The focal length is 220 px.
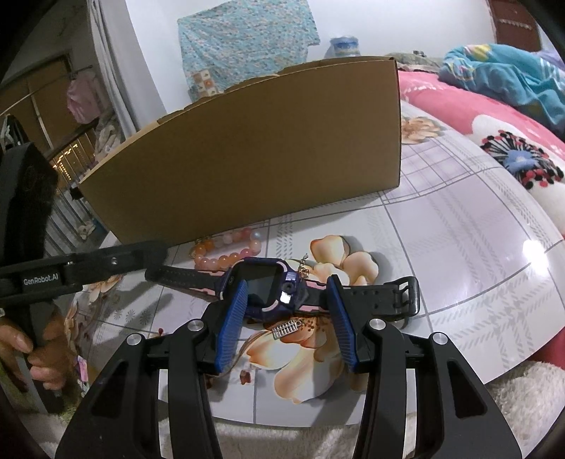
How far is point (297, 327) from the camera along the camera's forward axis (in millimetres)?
118

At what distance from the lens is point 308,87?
11.4cm

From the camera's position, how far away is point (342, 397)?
0.08 m

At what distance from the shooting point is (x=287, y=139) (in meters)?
0.14

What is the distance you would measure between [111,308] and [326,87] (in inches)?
11.08

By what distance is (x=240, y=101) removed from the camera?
0.12 meters

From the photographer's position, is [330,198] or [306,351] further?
[330,198]

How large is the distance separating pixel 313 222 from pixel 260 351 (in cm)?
10.6

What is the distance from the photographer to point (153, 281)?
17.5 centimetres

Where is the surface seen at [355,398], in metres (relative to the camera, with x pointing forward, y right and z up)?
(0.081, 0.033, -0.082)

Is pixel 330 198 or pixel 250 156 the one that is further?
pixel 330 198

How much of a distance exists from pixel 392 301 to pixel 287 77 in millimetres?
145

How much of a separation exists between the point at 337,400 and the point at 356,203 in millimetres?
149

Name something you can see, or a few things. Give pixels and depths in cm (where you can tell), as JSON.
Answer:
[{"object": "small table", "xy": [459, 226], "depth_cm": 12.3}, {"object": "pink flowered blanket", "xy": [501, 117]}, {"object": "rumpled blue blanket", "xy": [501, 78]}, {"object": "blue patterned cloth", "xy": [247, 39]}]

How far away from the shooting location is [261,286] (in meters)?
0.13

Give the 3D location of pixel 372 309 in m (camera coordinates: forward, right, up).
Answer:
(0.107, 0.045, -0.042)

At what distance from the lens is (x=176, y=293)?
16.1 centimetres

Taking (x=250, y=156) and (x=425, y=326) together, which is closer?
(x=425, y=326)
